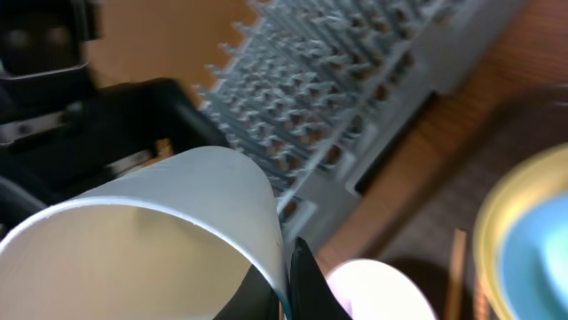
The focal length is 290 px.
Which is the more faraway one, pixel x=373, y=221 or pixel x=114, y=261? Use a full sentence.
Comparing how far pixel x=373, y=221 and pixel x=114, y=261 are from the camera, the farther is pixel x=373, y=221.
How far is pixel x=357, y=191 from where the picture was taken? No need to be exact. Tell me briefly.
The camera is separated from pixel x=357, y=191 by 350 mm.
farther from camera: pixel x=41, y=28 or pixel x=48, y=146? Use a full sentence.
As for pixel x=41, y=28 and pixel x=48, y=146, the farther away is pixel x=48, y=146.
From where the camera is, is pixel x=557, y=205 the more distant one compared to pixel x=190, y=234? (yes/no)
yes
